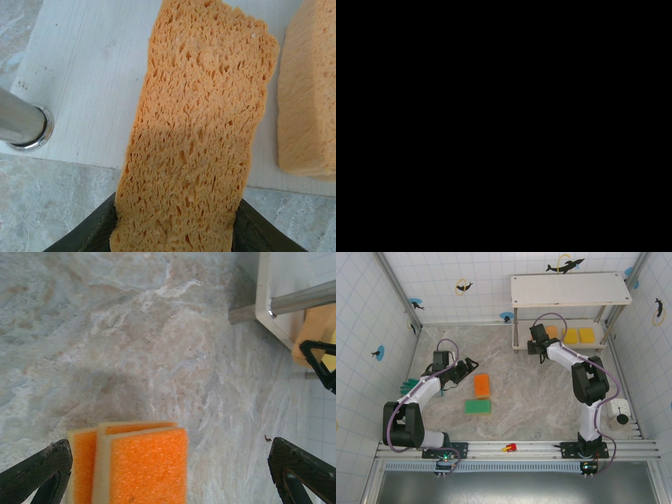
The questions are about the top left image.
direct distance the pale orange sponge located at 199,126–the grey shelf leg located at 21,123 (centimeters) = 10
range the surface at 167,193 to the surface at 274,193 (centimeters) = 14
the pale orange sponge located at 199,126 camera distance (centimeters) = 7
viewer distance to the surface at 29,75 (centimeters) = 14
